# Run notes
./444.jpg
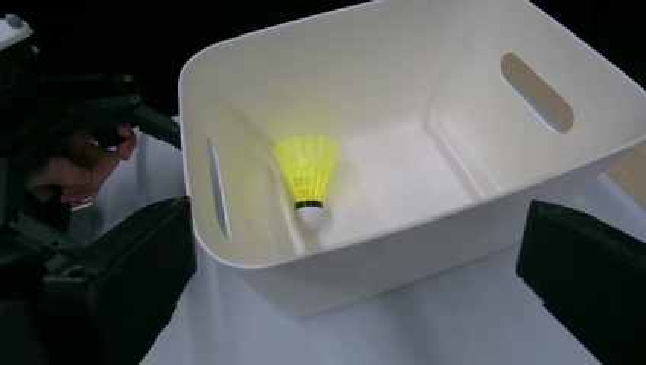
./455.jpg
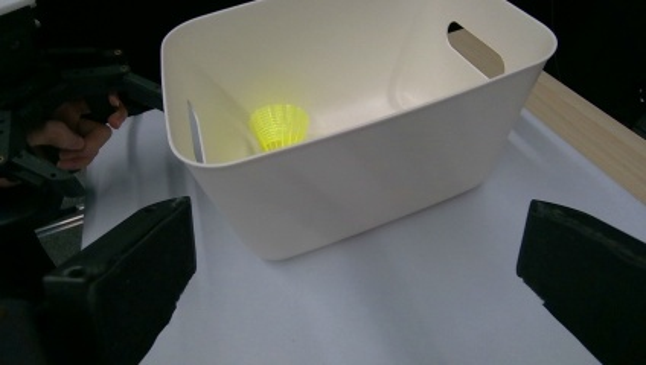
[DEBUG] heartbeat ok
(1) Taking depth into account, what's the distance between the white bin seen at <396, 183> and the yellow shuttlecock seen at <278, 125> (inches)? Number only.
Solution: 5.9
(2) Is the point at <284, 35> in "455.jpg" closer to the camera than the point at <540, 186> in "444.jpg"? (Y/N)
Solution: N
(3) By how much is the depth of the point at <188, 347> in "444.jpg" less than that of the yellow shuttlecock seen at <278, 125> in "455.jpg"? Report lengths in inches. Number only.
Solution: 2.9
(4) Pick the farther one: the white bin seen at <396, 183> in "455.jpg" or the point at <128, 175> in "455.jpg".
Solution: point at <128, 175> in "455.jpg"
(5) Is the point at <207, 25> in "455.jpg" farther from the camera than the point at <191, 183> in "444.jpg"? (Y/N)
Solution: Y
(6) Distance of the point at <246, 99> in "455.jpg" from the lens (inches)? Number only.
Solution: 13.8
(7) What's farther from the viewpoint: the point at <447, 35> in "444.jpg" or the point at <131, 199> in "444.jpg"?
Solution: point at <131, 199> in "444.jpg"
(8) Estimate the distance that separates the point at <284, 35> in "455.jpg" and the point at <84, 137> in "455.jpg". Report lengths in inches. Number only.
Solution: 8.3
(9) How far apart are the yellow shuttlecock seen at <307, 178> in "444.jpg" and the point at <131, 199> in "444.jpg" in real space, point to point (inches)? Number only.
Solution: 7.8
